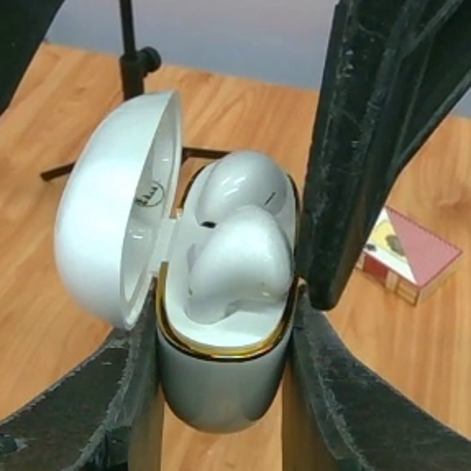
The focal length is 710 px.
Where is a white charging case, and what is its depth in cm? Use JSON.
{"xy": [122, 237], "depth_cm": 10.2}
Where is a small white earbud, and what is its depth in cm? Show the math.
Pixel: (243, 265)
Edge pixels: (190, 276), (288, 244)
Span in pixels = √((288 - 190)² + (276 - 244)²) = 103 px
Physical span ≈ 1.6 cm
Depth = focal length · physical span / span in pixels = 710 · 1.6 / 103 = 11.0 cm
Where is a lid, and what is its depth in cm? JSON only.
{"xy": [122, 184], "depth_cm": 10.7}
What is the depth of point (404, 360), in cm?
54.9
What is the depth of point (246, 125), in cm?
78.0
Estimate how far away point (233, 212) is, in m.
0.115
